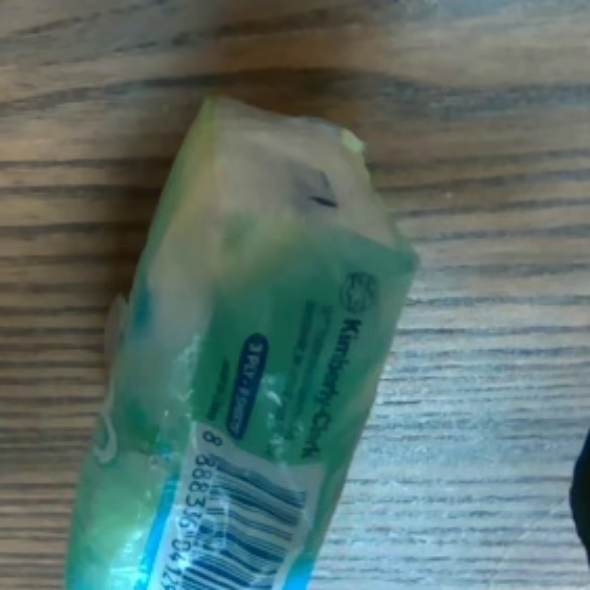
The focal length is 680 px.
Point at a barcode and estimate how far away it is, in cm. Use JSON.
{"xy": [241, 515], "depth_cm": 7.9}
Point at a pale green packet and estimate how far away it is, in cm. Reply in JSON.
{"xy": [277, 262], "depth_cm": 6.6}
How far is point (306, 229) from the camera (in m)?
0.067
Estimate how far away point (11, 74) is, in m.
0.115
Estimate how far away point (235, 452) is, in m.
0.075
